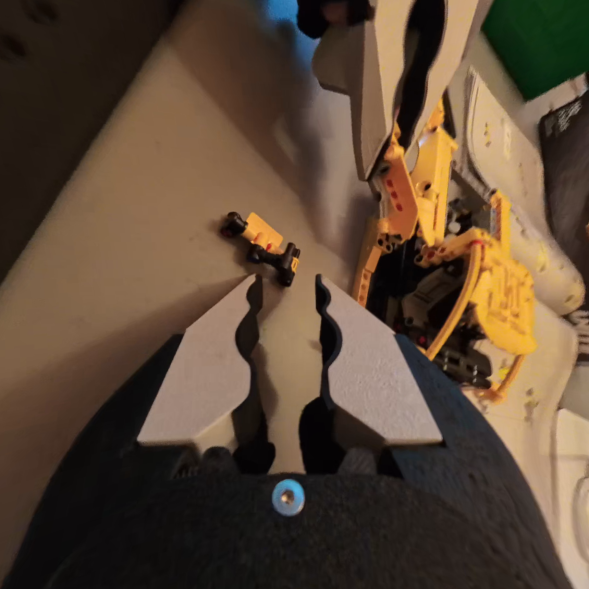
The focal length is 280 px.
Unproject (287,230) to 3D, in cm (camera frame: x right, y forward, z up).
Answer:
(-0.4, 17.2, 3.9)

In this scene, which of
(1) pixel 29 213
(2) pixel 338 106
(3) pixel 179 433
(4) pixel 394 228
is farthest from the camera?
(2) pixel 338 106

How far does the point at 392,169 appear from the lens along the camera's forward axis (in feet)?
0.512

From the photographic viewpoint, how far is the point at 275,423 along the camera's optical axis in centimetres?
14.5

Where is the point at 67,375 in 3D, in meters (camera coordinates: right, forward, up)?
(-0.088, 0.104, -0.032)

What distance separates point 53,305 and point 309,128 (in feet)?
0.595

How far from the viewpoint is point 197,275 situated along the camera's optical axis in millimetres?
138

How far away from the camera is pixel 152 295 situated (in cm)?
12.6

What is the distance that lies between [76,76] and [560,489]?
0.516 meters

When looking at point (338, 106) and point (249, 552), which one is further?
point (338, 106)

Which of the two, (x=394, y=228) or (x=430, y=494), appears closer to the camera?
(x=430, y=494)

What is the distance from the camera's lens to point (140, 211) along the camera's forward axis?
0.427 feet

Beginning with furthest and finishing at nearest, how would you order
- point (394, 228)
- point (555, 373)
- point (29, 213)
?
point (555, 373), point (394, 228), point (29, 213)

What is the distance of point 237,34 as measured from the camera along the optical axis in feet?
0.585

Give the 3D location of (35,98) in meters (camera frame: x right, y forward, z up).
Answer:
(-0.094, 0.103, 0.071)

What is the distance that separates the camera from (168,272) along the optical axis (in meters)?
0.131

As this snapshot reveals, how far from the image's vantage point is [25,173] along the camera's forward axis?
3.94 inches

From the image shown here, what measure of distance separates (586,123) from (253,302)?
0.569 m

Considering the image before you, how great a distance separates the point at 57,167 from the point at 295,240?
0.114m

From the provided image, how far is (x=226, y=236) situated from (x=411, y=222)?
10.3 cm

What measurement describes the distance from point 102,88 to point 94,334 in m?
0.104

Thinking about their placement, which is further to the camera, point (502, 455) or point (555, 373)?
point (555, 373)

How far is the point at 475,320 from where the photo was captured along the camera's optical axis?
0.144 meters
